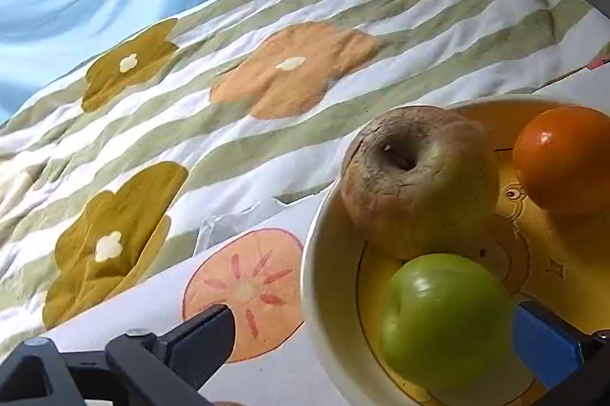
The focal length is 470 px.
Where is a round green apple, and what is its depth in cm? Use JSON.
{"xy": [445, 316], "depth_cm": 16.1}
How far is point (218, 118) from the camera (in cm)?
69.8
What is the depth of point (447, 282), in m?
0.168
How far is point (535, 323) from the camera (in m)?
0.122
